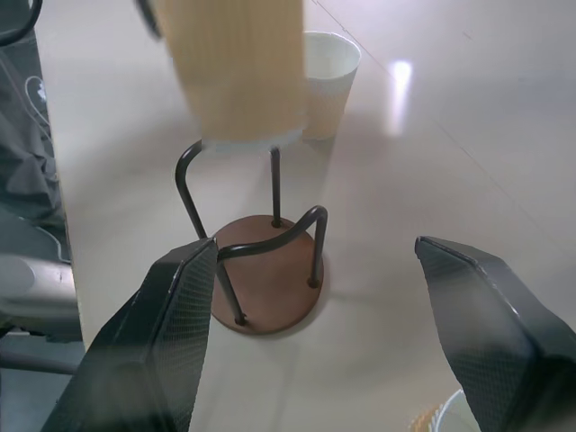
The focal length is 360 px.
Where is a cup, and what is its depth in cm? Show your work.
Location: (333, 56)
Edges: (331, 136), (332, 33)
Size in pixels = √((332 − 331)² + (136 − 33)²) = 103 px
Real size ≈ 9.8 cm
Distance = focal length × real size / size in pixels = 360 × 9.8 / 103 = 34.3 cm
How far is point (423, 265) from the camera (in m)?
0.10
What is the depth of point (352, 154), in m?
0.37
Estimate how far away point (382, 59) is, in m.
0.45
